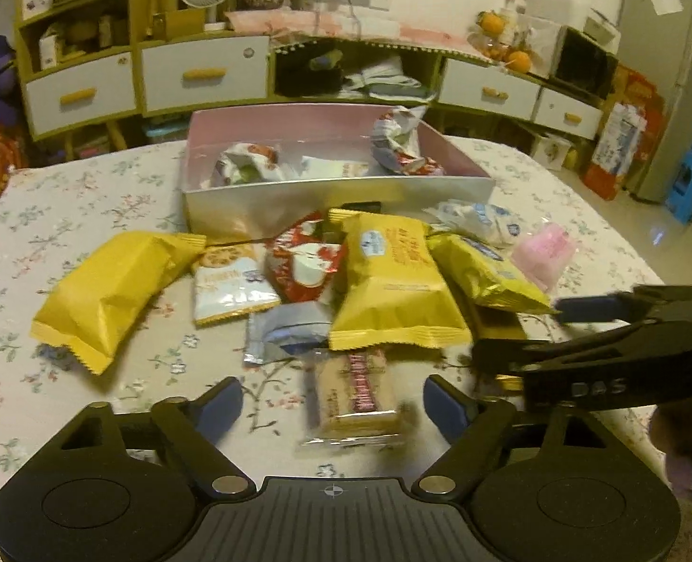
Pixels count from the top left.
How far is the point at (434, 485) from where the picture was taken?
0.059m
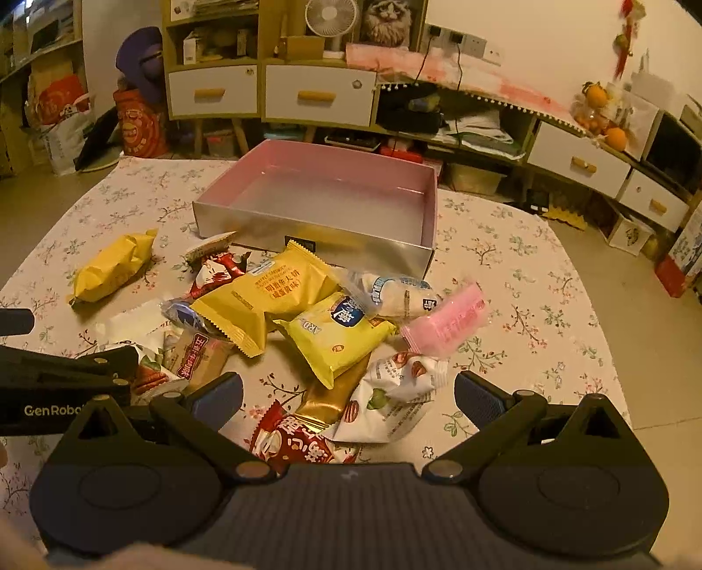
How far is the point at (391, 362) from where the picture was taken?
0.201m
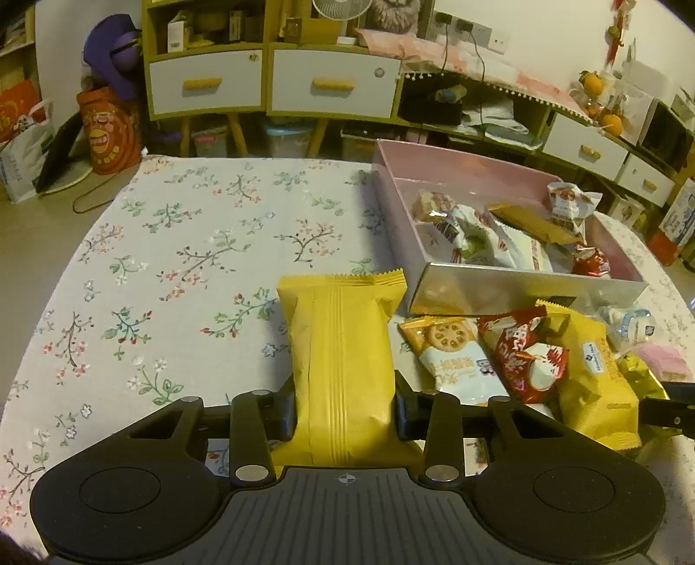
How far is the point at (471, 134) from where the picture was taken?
0.900m
